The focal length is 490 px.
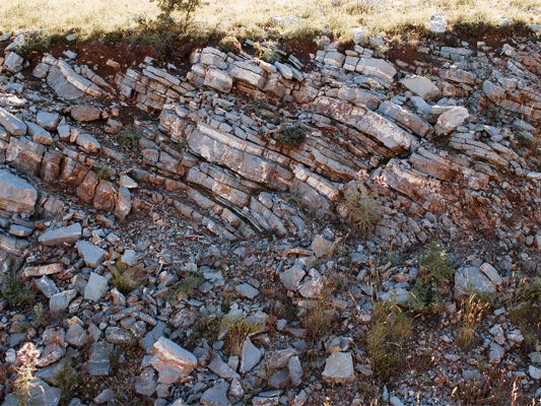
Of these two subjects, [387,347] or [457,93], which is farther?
[457,93]

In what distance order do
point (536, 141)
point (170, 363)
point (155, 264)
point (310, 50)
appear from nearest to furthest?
point (170, 363) < point (155, 264) < point (536, 141) < point (310, 50)

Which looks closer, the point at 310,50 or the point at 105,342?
the point at 105,342

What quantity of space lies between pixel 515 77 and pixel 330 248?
540 cm

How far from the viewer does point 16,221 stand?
7.16 metres

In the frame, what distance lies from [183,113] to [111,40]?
265 centimetres

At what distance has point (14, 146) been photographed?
7732mm

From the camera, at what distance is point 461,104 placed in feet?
28.8

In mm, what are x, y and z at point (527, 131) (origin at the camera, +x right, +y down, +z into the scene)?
(4457, -1242, 8485)

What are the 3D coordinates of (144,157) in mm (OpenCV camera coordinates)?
(-2096, -752, 8269)

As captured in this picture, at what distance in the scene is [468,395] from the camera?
5365mm

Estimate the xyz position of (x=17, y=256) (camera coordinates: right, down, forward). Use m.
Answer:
(-3.49, 0.74, 6.89)

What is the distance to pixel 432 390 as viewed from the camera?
5493mm

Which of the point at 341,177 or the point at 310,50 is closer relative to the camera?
the point at 341,177

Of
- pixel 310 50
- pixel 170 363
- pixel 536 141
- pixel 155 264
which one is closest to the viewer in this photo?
pixel 170 363

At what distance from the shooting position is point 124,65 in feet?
31.2

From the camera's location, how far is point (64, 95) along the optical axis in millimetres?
8949

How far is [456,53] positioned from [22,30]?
8774mm

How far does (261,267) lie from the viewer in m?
6.86

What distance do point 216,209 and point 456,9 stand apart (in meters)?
7.98

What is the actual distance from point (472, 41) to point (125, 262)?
27.0 ft

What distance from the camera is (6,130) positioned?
25.7 ft

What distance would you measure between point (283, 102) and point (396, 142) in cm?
218
